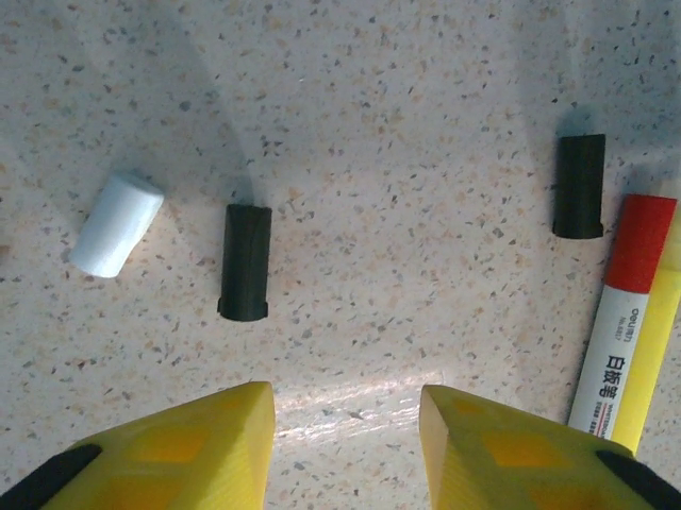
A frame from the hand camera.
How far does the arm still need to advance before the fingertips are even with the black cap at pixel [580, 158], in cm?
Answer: 8.4
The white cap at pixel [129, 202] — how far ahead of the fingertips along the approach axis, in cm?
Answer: 4.7
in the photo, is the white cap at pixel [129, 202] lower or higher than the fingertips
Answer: higher
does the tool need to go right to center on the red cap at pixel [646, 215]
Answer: yes
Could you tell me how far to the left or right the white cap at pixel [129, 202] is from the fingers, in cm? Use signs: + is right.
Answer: -6.5
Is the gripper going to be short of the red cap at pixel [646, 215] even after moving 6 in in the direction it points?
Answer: no
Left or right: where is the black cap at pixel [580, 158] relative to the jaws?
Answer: right
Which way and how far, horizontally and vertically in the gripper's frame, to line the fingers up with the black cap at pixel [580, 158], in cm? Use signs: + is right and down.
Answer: 8.5, -3.6
